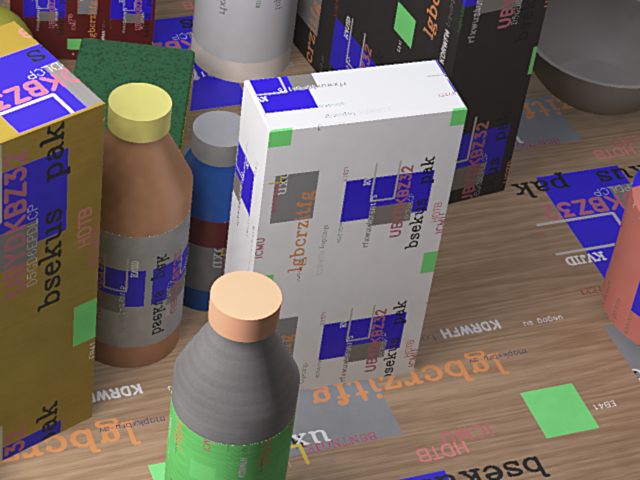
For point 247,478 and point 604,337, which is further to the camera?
point 604,337

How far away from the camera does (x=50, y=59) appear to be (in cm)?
80.0

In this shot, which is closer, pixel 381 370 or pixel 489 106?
pixel 381 370

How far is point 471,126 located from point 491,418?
0.595ft

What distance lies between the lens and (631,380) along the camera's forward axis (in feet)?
3.198

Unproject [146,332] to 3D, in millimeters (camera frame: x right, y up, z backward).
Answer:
(-88, -47, -926)

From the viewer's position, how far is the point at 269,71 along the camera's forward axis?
1138 millimetres

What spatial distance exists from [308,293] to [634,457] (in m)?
0.191

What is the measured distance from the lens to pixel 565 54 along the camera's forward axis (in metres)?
1.187

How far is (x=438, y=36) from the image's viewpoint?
3.285 feet

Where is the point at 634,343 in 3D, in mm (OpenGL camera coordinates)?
(172, -57, -997)

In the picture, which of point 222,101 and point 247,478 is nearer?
point 247,478

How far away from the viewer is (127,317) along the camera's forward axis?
0.916 metres

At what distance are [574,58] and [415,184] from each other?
1.165 feet

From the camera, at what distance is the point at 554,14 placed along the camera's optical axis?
3.874ft

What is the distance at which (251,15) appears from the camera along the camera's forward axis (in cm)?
110.4

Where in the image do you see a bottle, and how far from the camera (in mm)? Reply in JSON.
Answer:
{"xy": [141, 230], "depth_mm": 879}

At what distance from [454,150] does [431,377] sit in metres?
0.151
